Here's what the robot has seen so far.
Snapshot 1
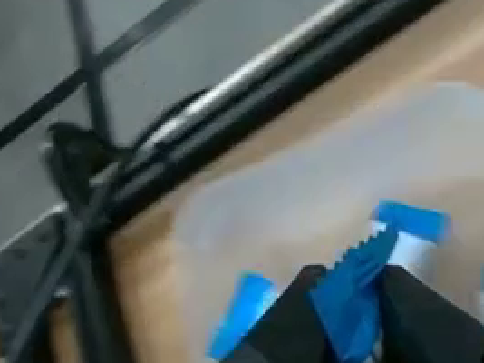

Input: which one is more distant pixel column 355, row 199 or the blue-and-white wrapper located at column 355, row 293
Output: pixel column 355, row 199
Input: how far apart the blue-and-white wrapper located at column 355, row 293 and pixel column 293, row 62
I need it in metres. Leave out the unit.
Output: 0.213
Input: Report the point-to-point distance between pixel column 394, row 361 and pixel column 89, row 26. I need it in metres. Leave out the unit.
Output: 1.901
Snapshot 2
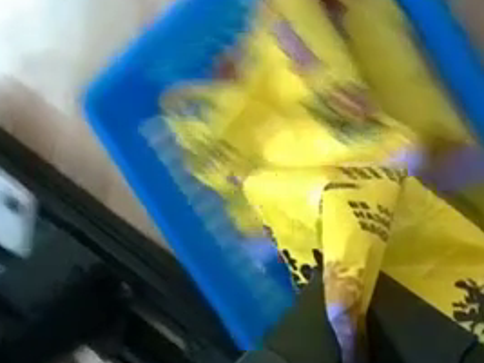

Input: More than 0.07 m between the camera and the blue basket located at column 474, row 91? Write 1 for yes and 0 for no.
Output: 1
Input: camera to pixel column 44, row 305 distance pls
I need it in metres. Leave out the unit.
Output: 0.257
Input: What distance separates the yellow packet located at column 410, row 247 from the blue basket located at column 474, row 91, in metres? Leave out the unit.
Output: 0.048
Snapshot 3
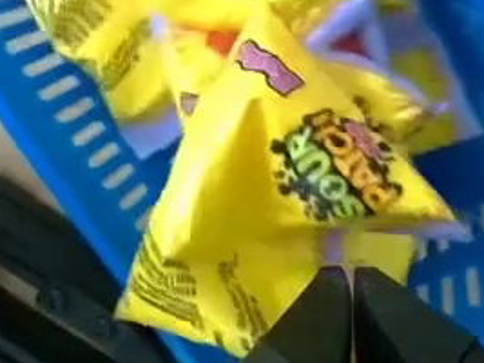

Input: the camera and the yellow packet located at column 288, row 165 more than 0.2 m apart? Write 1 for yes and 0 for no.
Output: 0
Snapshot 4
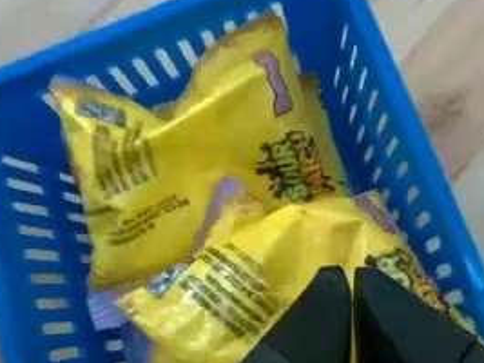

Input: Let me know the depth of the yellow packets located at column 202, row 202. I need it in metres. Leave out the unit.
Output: 0.159
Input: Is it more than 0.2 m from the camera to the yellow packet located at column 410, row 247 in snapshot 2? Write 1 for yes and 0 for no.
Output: 0
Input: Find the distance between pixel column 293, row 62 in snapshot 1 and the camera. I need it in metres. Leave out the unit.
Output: 0.289
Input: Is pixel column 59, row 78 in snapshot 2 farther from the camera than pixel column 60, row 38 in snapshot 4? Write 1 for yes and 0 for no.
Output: 1
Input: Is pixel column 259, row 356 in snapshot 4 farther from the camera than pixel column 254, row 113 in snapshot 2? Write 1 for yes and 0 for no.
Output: 0
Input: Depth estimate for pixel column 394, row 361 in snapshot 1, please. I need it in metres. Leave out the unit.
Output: 0.086
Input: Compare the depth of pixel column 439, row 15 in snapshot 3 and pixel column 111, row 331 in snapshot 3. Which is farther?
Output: pixel column 111, row 331 in snapshot 3
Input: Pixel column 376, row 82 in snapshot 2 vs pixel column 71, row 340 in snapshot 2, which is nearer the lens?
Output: pixel column 376, row 82 in snapshot 2
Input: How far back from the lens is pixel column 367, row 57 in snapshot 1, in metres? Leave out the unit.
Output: 0.284
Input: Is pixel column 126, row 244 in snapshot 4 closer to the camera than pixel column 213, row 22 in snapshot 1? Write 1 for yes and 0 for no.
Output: 1
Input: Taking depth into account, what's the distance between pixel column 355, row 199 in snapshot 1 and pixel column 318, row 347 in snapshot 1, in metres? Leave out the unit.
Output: 0.194
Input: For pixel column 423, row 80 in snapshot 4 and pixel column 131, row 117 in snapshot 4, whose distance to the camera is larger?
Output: pixel column 423, row 80 in snapshot 4
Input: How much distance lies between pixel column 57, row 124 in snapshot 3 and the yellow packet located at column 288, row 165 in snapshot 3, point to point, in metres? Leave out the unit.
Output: 0.074
